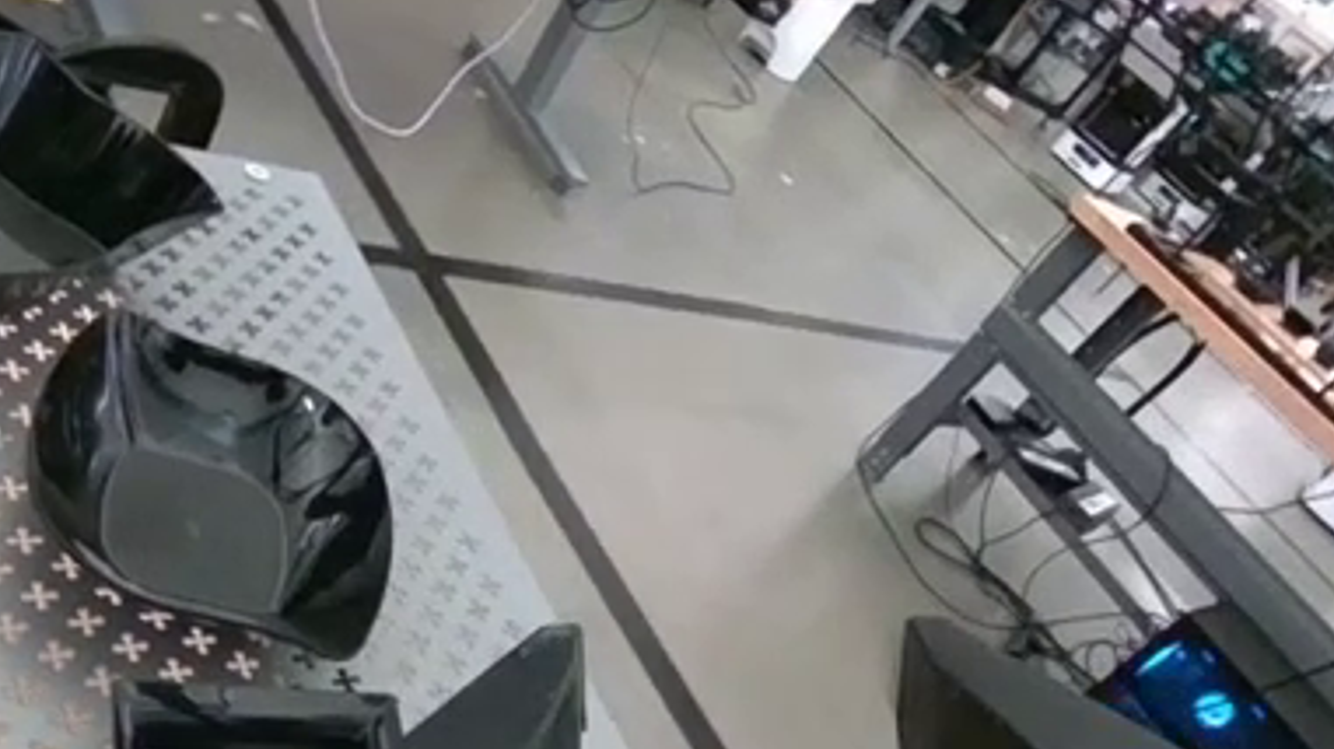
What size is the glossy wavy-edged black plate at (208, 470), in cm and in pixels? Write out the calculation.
Physical span ≈ 8.7 cm
Edge pixels: (36, 414), (391, 553)
Apparent span = √((391 − 36)² + (553 − 414)²) = 381 px
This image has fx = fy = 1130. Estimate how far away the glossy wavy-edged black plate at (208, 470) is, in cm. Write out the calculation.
Distance from the camera = focal length × physical span / apparent span = 1130 × 8.7 / 381 = 25.8 cm
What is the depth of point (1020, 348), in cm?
256.7
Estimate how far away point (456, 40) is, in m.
3.42
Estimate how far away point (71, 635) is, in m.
0.25
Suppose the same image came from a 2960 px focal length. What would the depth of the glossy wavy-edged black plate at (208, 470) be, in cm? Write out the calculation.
Distance from the camera = focal length × physical span / apparent span = 2960 × 8.7 / 381 = 67.6 cm
